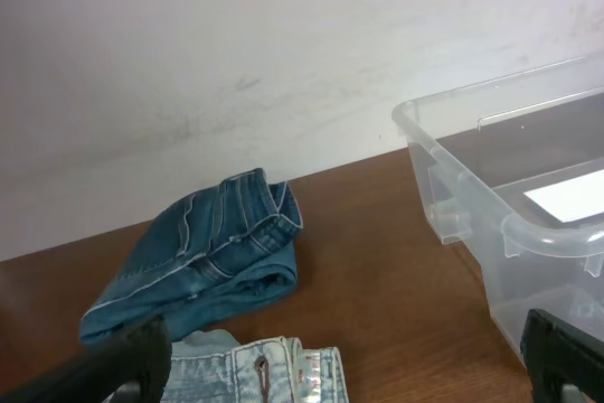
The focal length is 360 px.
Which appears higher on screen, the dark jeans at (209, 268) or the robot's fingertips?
The dark jeans at (209, 268) is higher in the 2D image.
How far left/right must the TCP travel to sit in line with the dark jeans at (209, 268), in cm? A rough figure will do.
For the dark jeans at (209, 268): 14 centimeters left.
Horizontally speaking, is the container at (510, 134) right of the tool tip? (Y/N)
Y
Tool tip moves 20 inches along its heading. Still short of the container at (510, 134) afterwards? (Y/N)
N
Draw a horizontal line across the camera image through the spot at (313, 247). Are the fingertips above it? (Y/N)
N.
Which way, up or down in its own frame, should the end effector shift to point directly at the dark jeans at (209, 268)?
Go down.
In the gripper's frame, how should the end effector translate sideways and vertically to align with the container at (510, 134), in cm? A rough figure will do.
You'd move 19 centimeters right and 4 centimeters down.
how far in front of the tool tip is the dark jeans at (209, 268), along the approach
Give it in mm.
Approximately 220 millimeters.
